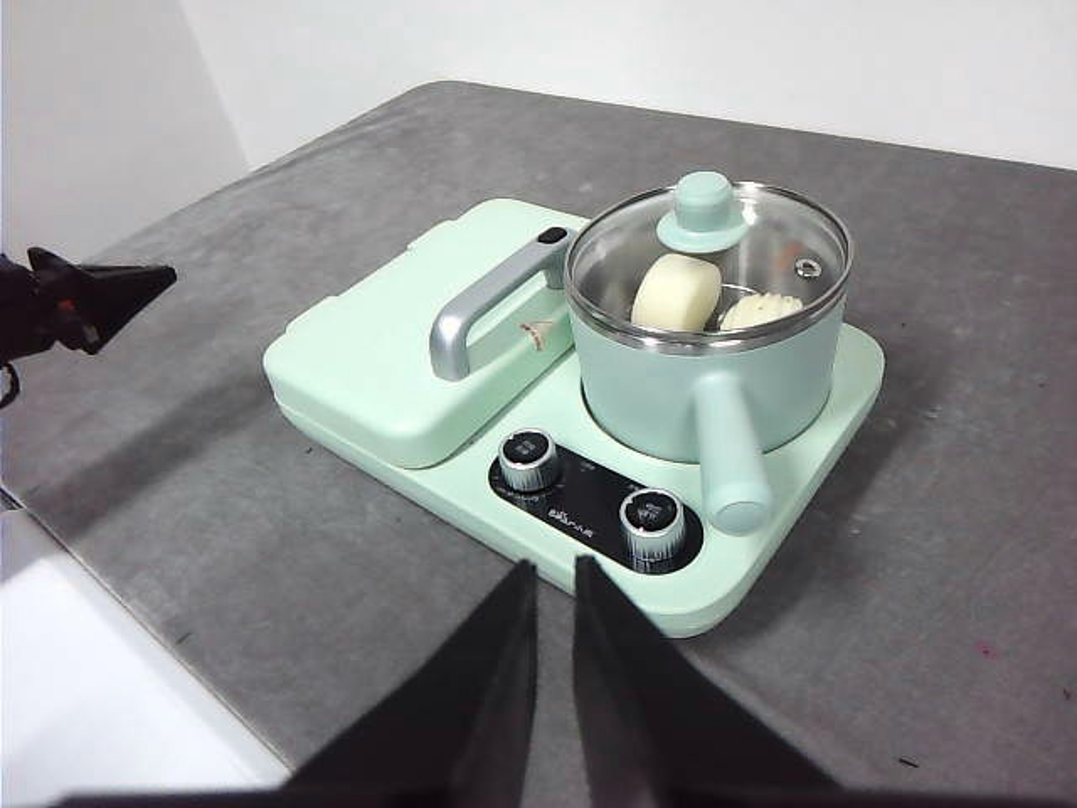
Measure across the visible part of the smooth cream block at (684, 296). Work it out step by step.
Physical span ~ 4.7 cm
Edges: (639, 285), (716, 304)
Span in pixels = sqrt((716 - 639)**2 + (304 - 285)**2) = 79 px
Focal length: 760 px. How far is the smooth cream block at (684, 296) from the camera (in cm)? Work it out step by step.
Depth = focal length * physical span / span in pixels = 760 * 4.7 / 79 = 45.2 cm
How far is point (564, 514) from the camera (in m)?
0.41
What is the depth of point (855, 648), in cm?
39.4
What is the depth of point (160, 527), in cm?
53.2
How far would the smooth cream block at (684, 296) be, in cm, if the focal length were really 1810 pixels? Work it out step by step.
Depth = focal length * physical span / span in pixels = 1810 * 4.7 / 79 = 107.7 cm
